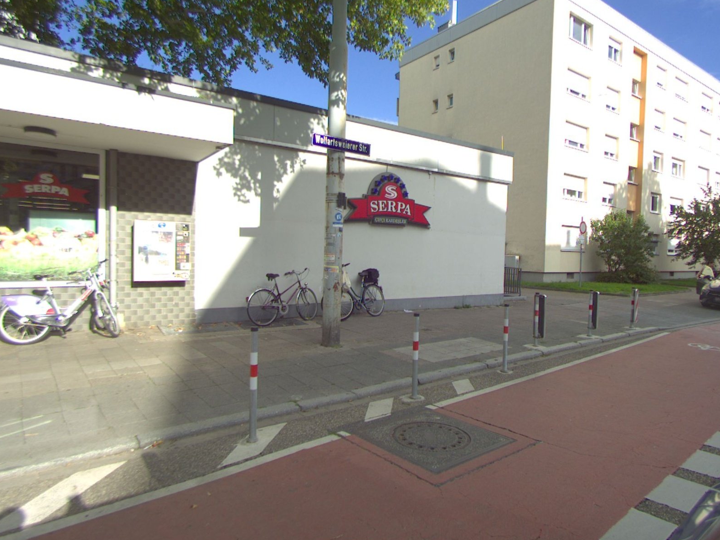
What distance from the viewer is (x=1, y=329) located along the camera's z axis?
6.36m

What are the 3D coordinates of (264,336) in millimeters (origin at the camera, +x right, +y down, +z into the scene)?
(-1640, 1092, 7810)

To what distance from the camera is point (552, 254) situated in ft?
79.7

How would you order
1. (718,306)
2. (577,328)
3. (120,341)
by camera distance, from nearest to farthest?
(120,341)
(577,328)
(718,306)

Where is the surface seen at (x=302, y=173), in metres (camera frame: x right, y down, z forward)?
(-1.23, -1.98, 9.67)

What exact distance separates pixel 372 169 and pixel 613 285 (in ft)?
52.3

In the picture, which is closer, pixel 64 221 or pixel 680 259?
pixel 64 221

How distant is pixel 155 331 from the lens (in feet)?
25.5

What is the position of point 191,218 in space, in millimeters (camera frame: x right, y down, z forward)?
(-3137, -925, 8424)

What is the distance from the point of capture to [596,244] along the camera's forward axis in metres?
26.4

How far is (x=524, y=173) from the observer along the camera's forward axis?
2469cm

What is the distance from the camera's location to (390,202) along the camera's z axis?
427 inches

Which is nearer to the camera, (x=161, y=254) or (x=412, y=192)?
(x=161, y=254)

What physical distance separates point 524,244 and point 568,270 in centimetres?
276

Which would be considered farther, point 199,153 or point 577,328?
point 577,328

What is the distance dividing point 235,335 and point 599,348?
6453 mm

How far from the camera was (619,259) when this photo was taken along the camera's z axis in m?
24.8

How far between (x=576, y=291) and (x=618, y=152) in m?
12.8

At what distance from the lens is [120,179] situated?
7769mm

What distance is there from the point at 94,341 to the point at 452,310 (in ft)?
26.5

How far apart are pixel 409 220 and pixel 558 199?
15911 millimetres

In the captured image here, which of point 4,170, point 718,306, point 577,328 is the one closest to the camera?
point 4,170

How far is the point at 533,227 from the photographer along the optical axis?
24293 millimetres
